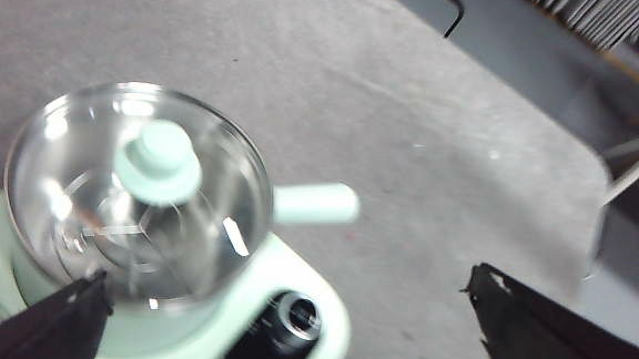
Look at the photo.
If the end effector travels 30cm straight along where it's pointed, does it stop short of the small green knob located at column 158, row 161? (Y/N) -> N
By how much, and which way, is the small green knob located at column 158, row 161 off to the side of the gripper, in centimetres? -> left by 7.5
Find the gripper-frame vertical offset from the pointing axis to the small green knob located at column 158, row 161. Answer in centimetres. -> down by 2.6
